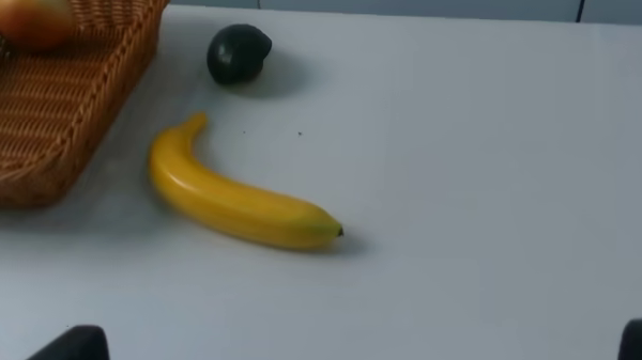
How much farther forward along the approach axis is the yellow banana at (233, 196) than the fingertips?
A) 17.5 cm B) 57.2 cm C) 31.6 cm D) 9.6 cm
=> C
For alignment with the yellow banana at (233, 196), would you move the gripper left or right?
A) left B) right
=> A
